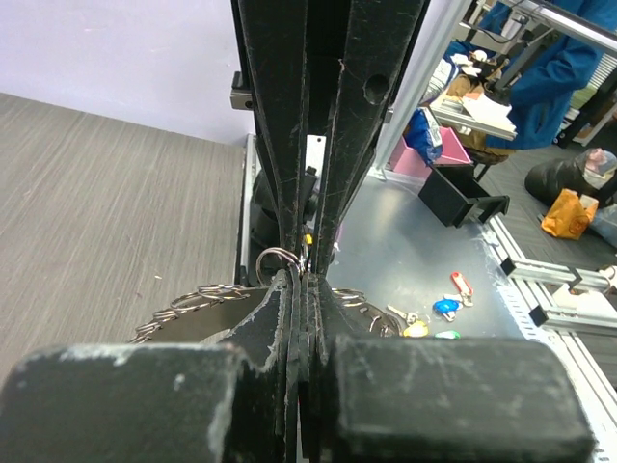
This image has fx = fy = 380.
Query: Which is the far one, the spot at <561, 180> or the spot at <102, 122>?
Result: The spot at <561, 180>
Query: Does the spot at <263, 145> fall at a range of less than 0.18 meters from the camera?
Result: Yes
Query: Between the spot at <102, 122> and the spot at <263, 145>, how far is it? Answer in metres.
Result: About 0.664 meters
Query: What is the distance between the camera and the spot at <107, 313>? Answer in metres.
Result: About 0.424 meters
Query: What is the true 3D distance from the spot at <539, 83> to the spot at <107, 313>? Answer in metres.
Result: About 1.315 meters
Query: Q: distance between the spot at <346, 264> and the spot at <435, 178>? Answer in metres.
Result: About 0.306 meters
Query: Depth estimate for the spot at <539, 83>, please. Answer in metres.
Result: About 1.159 meters
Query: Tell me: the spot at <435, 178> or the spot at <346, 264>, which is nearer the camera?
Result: The spot at <346, 264>
